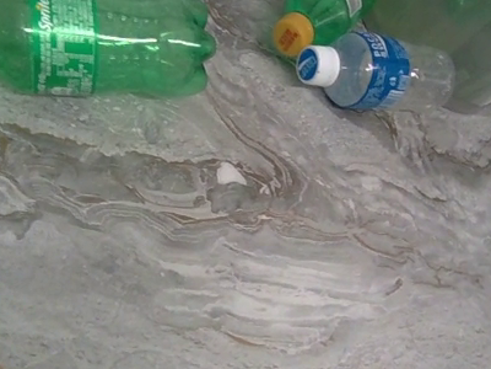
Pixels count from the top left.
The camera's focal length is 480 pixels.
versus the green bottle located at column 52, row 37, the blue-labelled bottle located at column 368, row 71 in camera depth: farther
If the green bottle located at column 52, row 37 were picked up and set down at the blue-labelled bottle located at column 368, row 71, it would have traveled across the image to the right.
